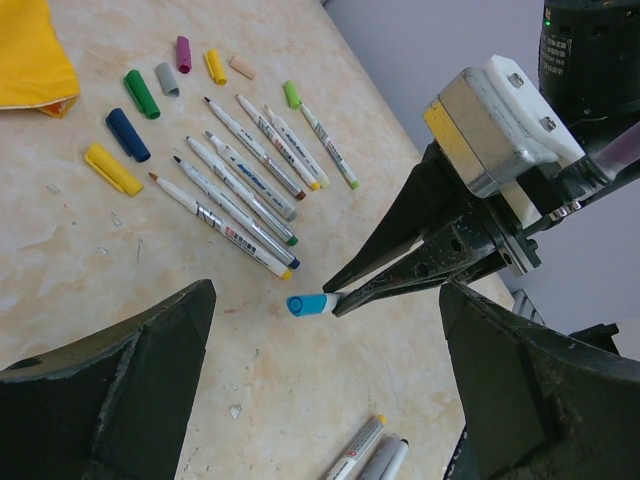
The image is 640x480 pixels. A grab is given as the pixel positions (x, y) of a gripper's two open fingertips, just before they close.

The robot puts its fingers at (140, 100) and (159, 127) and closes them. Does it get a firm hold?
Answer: No

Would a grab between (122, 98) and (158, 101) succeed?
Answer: Yes

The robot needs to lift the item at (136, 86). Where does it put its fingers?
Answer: [[121, 97], [157, 98]]

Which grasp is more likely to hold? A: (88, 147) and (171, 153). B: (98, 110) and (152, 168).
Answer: B

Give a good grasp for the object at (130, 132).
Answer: [[104, 142], [144, 136]]

